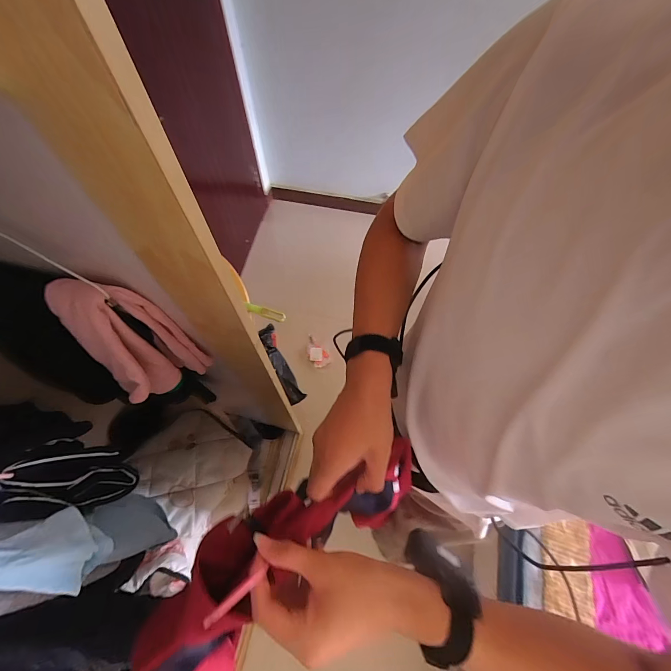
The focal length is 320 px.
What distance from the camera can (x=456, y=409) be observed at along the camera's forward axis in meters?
0.36

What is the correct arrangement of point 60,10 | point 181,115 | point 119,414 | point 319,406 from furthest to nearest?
point 319,406
point 181,115
point 119,414
point 60,10

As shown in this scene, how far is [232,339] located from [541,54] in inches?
20.12

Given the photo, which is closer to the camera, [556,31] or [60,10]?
[60,10]

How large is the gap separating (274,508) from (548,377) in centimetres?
28.7

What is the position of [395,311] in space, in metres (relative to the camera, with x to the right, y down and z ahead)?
(0.077, -0.032, 0.435)

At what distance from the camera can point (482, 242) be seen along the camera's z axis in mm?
262

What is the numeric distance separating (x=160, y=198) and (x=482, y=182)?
27.4cm

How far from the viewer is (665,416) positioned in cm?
18.9

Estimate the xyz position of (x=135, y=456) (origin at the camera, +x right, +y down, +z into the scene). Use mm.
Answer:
(-674, 406, 1058)

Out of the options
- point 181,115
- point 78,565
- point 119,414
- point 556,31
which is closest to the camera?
point 556,31

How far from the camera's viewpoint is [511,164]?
0.771ft

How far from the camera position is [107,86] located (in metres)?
0.20

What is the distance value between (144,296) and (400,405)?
16.54 inches

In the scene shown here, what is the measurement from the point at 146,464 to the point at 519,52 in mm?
1313

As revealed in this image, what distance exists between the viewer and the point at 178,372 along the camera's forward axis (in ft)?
2.05

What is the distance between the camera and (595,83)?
19.1 cm

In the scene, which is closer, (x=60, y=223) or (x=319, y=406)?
(x=60, y=223)

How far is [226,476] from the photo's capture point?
1.11 metres

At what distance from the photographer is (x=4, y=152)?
0.32 meters

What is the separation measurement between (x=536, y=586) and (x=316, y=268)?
6.772 feet

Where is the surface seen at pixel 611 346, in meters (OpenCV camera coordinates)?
(0.162, 0.007, 0.199)

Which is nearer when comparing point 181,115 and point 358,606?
point 358,606
